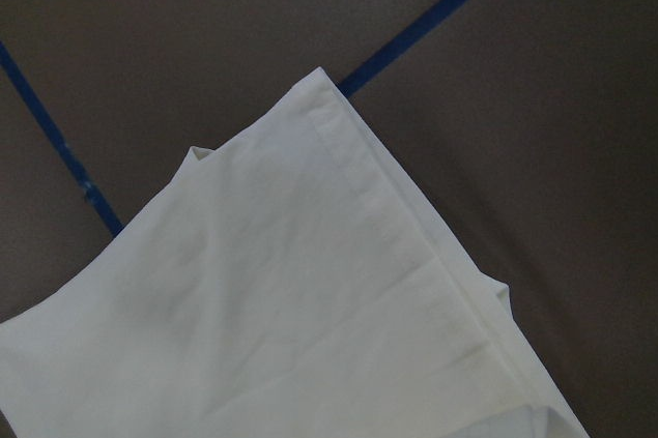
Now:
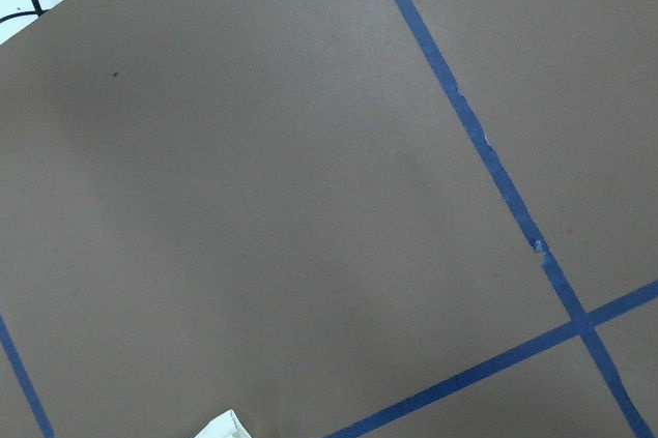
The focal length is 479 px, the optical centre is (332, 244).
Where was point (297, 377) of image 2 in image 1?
out of view
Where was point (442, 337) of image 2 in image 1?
out of view
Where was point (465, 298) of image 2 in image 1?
out of view
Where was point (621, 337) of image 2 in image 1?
out of view
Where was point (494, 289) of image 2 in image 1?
out of view
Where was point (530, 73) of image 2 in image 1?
out of view
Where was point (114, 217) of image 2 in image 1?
out of view
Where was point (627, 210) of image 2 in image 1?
out of view
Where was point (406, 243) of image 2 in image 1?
out of view
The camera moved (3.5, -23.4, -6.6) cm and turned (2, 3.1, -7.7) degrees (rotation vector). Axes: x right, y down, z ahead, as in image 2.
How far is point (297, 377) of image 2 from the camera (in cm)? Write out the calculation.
Match in image 1: out of view, so can't triangulate
Depth ≈ 34.5 cm
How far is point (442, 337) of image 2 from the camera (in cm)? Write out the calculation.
Match in image 1: out of view, so can't triangulate
Depth ≈ 32.7 cm
